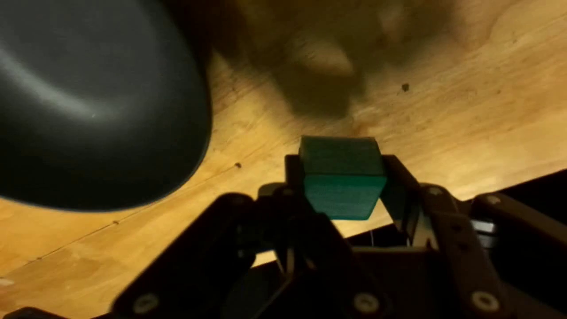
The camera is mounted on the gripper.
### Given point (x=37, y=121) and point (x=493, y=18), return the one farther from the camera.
point (x=37, y=121)

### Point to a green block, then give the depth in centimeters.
(x=344, y=190), 15 cm

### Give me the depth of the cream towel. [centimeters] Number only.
Not in the image.

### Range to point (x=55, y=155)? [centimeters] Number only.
21

